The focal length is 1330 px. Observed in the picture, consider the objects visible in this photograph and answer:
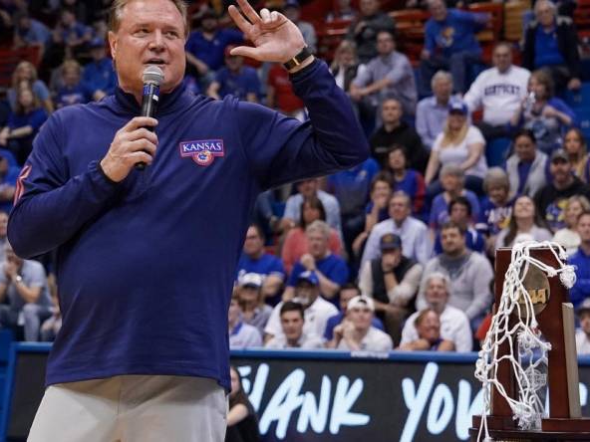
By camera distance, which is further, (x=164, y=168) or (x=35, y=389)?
(x=35, y=389)

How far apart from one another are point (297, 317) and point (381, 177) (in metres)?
2.72

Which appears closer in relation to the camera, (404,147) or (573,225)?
(573,225)

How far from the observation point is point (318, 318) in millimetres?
11878

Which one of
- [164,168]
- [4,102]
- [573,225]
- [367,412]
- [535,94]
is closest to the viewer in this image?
[164,168]

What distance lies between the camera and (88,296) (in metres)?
3.58

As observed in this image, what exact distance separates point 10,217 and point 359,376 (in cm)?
511

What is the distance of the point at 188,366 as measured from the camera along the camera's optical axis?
3.51 m

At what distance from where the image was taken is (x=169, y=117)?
380 cm

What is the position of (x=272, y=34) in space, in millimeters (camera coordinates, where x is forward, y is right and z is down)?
(3796, -64, -533)

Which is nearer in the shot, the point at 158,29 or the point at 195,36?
the point at 158,29

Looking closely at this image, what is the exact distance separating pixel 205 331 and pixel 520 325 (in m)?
0.93

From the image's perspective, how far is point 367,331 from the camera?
1102 centimetres

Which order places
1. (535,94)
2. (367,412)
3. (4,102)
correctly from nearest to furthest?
1. (367,412)
2. (535,94)
3. (4,102)

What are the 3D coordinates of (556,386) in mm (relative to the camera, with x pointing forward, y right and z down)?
(3783, 742, 470)

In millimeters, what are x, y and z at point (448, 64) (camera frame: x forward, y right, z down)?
(16380, 1891, -1928)

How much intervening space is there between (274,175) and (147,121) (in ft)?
1.79

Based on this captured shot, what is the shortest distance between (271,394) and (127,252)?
220 inches

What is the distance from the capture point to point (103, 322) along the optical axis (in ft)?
11.7

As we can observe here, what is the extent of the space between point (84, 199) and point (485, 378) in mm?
1313

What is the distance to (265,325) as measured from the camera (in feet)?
40.0

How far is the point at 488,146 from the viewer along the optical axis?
14.6 metres

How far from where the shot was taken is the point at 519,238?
37.1 ft
